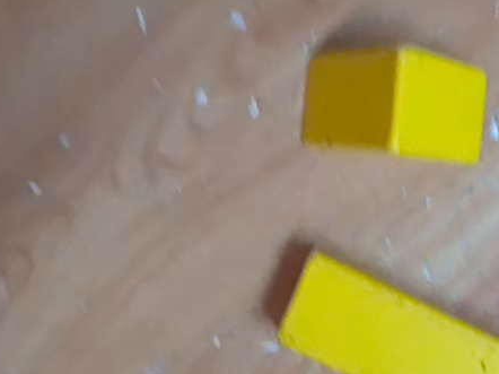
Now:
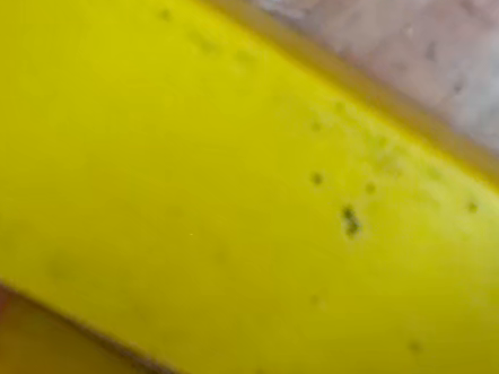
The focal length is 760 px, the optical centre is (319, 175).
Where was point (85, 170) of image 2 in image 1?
[409, 359]
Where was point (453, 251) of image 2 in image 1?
out of view
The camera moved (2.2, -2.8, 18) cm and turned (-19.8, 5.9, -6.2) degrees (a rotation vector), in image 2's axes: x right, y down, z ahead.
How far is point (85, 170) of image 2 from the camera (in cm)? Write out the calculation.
Match in image 1: (409, 359)
Lens distortion: small, but non-square pixels can throw off triangulation
Depth by eye ≈ 6.4 cm
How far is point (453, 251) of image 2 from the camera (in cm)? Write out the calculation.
Match in image 1: out of view, so can't triangulate
Depth by eye ≈ 6.7 cm
